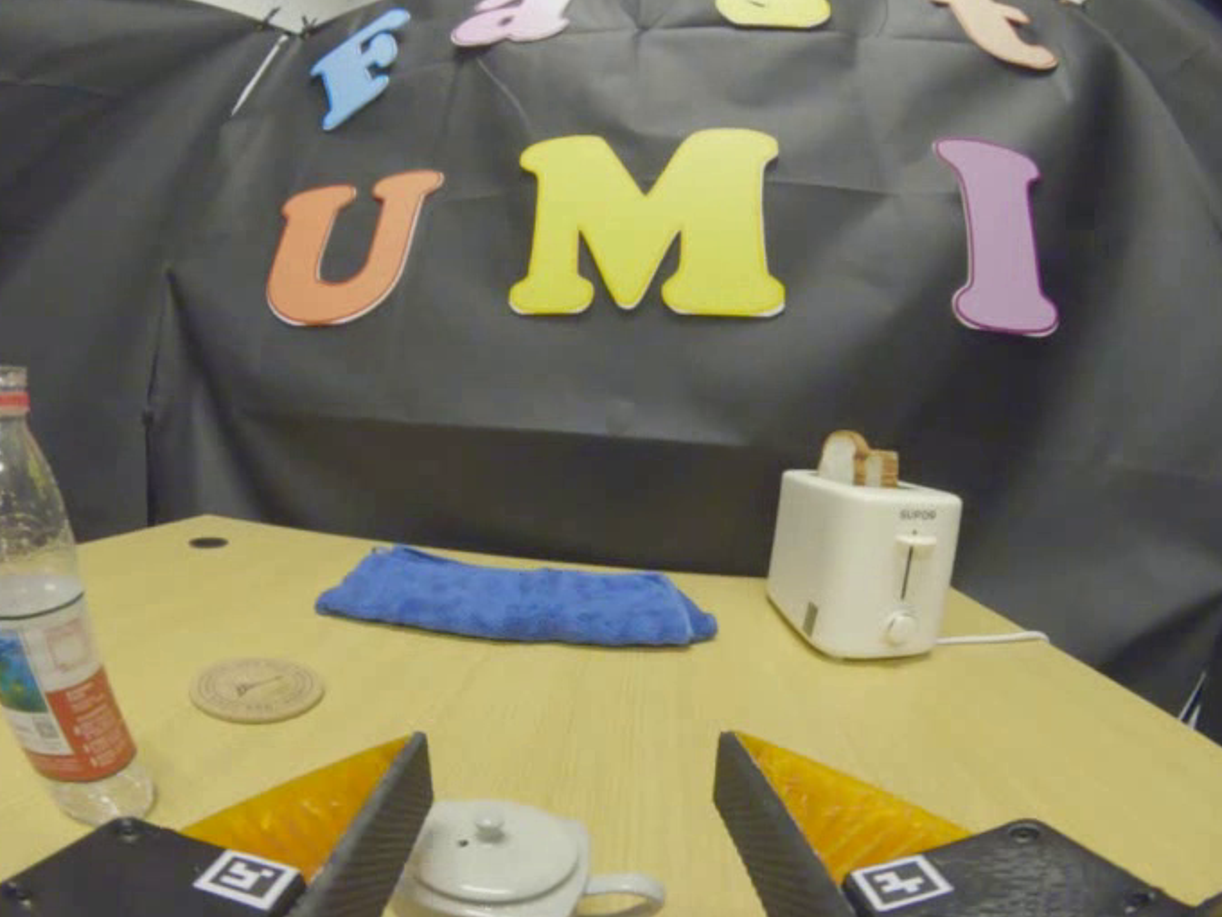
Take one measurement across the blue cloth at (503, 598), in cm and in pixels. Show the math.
Real span ≈ 35.7 cm
Opposite edges: (341, 581), (716, 622)
Span in pixels = sqrt((716 - 341)^2 + (622 - 581)^2) = 377 px
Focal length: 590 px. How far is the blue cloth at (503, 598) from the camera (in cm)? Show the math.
Distance from the camera = focal length * real span / span in pixels = 590 * 35.7 / 377 = 55.9 cm
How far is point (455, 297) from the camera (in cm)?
83.8
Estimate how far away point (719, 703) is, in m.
0.383
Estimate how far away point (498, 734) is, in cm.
32.6
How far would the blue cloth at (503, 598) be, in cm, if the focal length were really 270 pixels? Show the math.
Distance from the camera = focal length * real span / span in pixels = 270 * 35.7 / 377 = 25.6 cm
